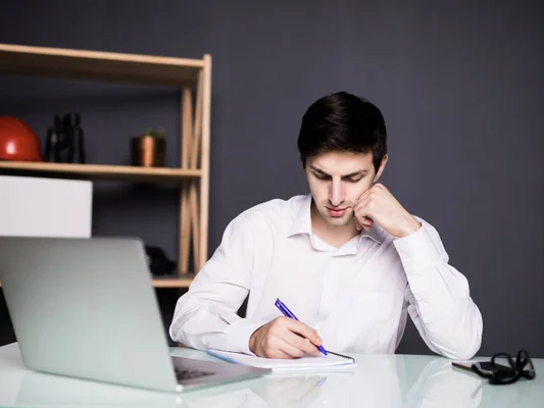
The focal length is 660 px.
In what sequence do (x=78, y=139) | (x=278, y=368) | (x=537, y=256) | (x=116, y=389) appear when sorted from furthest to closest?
(x=537, y=256) > (x=78, y=139) > (x=278, y=368) > (x=116, y=389)

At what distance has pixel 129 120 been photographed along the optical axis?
2998mm

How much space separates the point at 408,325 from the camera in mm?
3092

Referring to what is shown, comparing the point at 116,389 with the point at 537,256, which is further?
the point at 537,256

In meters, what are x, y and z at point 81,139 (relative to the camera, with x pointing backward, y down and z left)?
(-2.66, -0.26, 0.76)

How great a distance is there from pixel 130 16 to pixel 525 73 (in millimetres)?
1908

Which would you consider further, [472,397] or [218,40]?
[218,40]

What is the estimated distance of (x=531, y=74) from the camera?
127 inches

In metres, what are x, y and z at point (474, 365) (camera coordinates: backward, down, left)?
(-1.28, 0.31, -0.39)

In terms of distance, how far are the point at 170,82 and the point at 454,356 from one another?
5.94 feet

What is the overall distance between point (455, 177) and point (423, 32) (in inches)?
28.6

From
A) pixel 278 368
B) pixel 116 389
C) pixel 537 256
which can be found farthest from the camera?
pixel 537 256

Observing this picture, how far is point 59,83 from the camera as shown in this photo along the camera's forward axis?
2963mm

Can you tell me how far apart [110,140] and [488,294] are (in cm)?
191

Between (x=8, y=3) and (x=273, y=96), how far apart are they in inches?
48.7

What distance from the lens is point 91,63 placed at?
2637 millimetres

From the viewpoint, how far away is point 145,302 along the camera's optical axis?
92 cm

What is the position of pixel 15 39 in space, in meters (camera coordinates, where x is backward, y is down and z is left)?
(-2.94, -0.73, 1.13)

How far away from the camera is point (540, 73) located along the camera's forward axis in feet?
10.6

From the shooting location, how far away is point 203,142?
2.61m

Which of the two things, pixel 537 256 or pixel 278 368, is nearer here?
pixel 278 368

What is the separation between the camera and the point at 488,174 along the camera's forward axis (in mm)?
3190

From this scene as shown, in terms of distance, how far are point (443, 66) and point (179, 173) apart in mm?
1455
